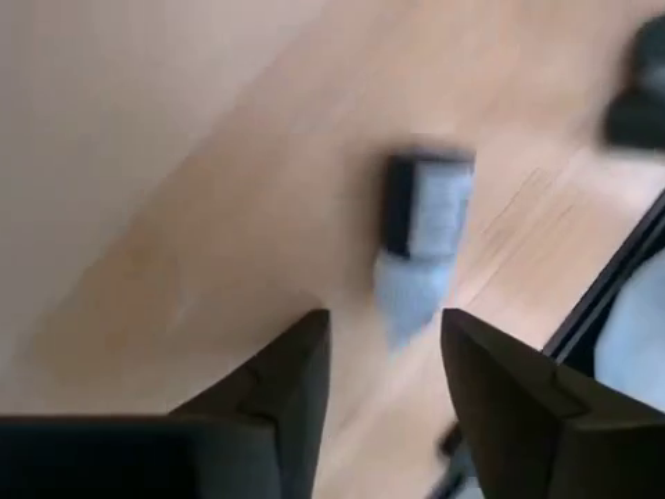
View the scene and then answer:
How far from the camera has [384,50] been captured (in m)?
0.091

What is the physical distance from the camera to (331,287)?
0.109 metres

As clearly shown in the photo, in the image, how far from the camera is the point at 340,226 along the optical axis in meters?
0.103

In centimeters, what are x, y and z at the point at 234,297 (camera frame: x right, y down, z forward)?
(-2.1, 1.0, 9.7)

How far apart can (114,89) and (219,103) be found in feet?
0.055

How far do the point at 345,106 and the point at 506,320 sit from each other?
100 millimetres

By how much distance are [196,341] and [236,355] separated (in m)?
0.011

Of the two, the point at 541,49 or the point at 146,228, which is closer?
the point at 146,228

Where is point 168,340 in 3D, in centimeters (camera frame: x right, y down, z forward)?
(-3.4, 1.9, 9.3)

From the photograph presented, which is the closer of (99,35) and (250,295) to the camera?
(99,35)

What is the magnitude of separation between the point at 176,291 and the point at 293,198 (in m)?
0.030

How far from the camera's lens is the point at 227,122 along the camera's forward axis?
0.082 metres

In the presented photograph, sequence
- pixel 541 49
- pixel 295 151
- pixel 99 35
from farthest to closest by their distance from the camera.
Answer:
pixel 541 49 > pixel 295 151 > pixel 99 35

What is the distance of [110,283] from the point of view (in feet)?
0.271

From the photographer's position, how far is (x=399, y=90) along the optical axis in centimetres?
9.7

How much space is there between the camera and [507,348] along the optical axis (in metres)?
0.079

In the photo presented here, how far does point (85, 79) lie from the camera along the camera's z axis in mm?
69

